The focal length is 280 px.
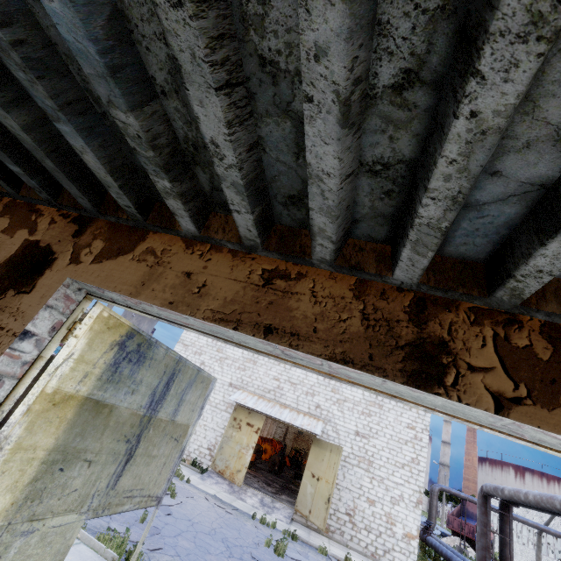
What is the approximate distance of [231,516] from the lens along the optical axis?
12062mm

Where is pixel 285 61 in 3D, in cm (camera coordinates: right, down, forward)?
(2, -87, 111)

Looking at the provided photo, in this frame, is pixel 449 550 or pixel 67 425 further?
pixel 449 550

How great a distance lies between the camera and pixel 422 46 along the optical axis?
93 cm

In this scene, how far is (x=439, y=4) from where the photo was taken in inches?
33.1

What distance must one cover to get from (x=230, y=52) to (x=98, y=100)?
3.27 feet

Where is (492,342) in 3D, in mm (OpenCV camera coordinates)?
(1184, 346, 1569)

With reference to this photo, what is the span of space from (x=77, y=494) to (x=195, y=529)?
938 cm

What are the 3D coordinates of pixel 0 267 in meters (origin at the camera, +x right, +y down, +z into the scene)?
(-2.38, -0.11, 2.38)

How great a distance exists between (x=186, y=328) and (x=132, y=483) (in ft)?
8.40

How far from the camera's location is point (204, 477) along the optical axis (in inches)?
638

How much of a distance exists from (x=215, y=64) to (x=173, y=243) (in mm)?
1441

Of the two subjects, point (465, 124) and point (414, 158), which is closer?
point (465, 124)

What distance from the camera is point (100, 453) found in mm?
2805

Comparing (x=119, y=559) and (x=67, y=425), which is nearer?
(x=67, y=425)

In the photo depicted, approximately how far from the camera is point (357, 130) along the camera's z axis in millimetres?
1193

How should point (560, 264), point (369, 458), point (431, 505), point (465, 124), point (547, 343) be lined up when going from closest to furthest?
point (465, 124) → point (560, 264) → point (547, 343) → point (369, 458) → point (431, 505)

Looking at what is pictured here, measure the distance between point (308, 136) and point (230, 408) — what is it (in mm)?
20751

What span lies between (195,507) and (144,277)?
13352 mm

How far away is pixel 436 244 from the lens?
4.63ft

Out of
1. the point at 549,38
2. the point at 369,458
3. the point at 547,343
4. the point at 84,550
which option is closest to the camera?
the point at 549,38

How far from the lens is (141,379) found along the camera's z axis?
312cm

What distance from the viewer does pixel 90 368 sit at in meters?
2.54
